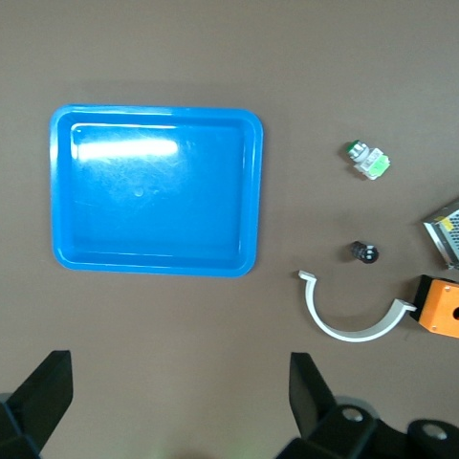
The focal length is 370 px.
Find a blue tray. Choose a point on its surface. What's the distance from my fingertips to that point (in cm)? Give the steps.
Where the fingertips would meet: pixel (180, 373), depth: about 16.4 cm
Blue tray: pixel (63, 191), depth: about 60.5 cm
Ahead = object depth - fingertip depth = 60.5 - 16.4 = 44.1 cm
Right of the fingertips: about -21.9 cm
Down from the fingertips: about -13.1 cm
Total distance = sqrt(ahead^2 + right^2 + down^2) = sqrt(44.1^2 + (-21.9)^2 + (-13.1)^2) = 51.0 cm
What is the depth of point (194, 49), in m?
0.578
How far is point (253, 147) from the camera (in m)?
0.573
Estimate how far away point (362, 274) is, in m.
0.627
